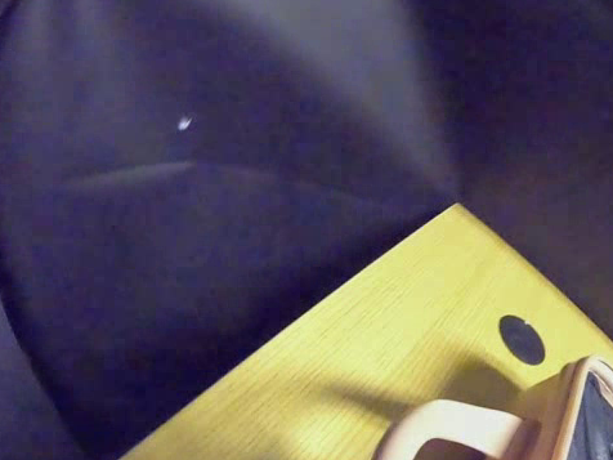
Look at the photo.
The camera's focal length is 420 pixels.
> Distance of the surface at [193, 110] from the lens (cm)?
33.8
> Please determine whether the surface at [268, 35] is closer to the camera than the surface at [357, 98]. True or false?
True.
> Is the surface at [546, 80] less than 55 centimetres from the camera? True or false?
True.
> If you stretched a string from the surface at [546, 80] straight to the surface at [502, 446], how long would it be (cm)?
31.5
